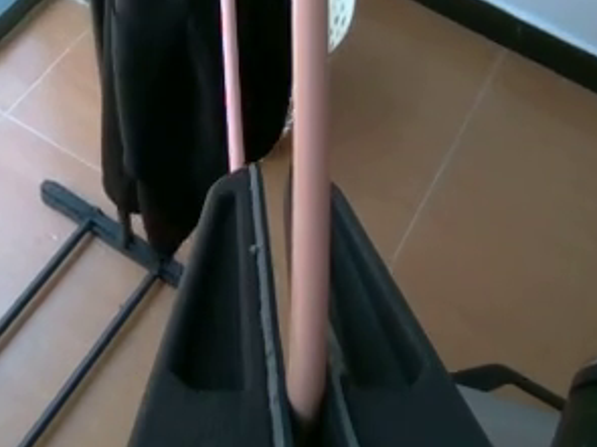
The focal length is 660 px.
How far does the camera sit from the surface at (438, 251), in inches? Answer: roughly 53.2 in
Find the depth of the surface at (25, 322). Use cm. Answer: roughly 112.5 cm
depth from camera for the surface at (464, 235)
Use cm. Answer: roughly 137.9 cm
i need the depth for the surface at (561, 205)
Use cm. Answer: roughly 146.4 cm
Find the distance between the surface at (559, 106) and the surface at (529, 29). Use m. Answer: roughly 0.188 m
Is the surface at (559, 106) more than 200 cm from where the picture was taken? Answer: no
